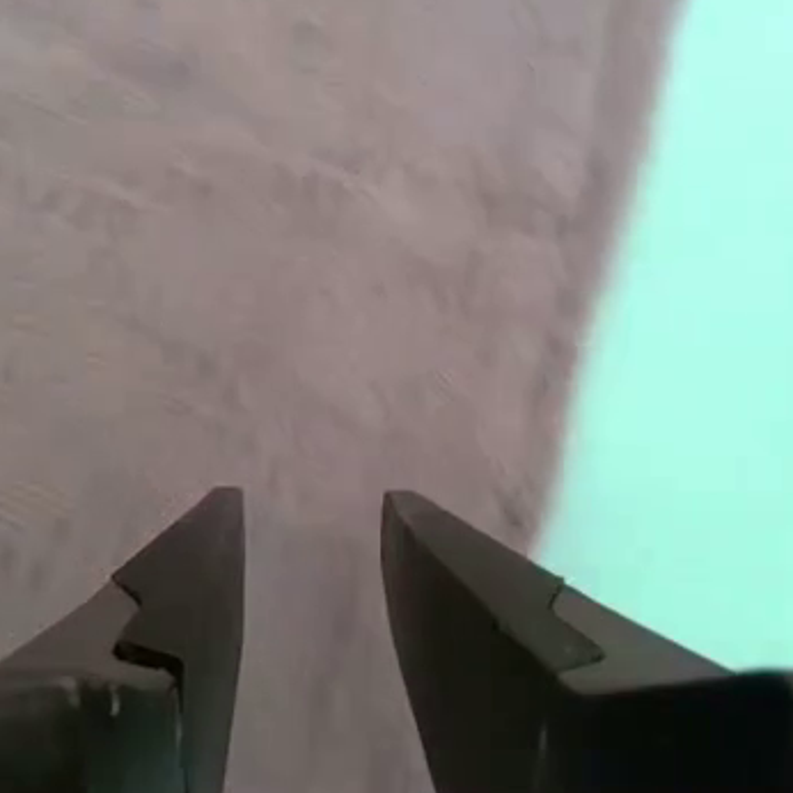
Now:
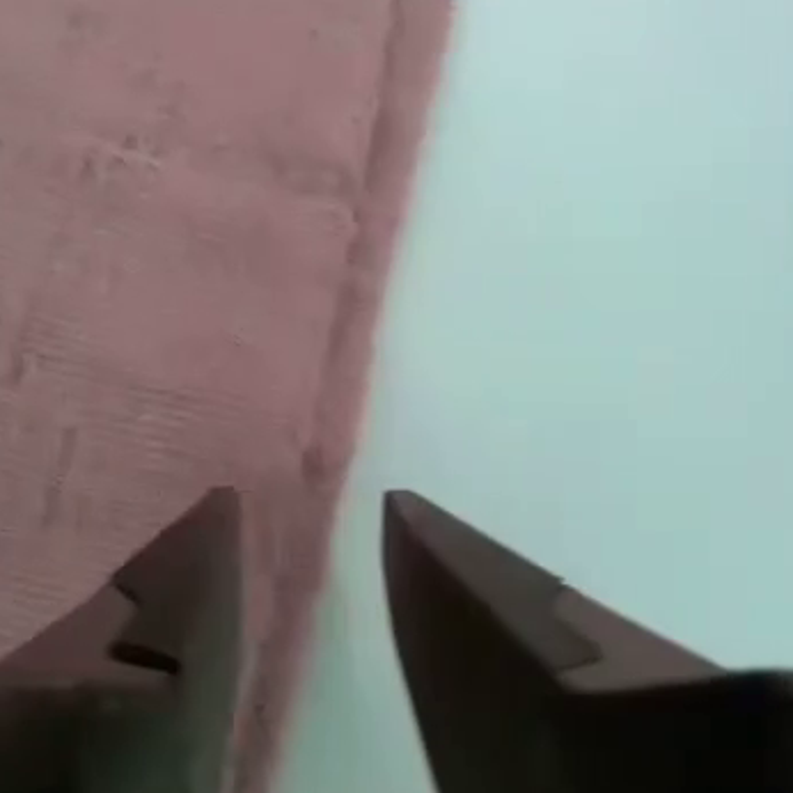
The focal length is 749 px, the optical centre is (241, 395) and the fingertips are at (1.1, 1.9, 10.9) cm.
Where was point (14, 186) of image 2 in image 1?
[236, 203]
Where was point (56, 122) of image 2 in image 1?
[278, 141]
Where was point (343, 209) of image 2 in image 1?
[553, 252]
